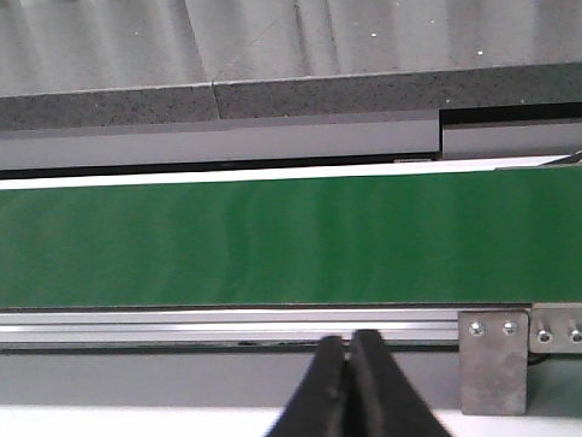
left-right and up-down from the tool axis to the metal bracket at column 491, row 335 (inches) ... right 2.7 / down 3.3
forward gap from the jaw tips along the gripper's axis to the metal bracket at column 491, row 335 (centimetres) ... 15.0
